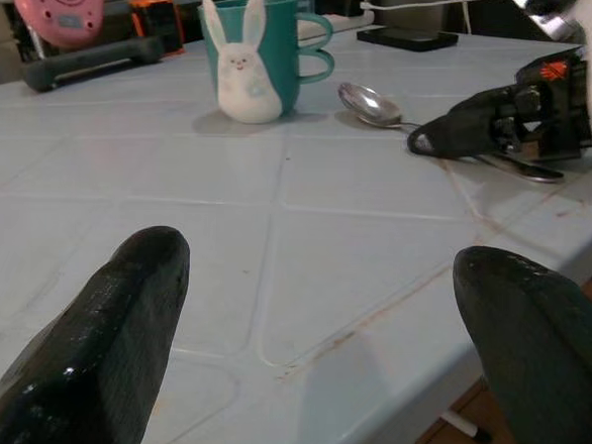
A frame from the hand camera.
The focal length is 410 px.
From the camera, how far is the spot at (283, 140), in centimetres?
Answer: about 32.9 centimetres
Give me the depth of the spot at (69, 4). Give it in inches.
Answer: about 22.1 inches
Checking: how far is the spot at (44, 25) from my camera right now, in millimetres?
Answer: about 542 millimetres
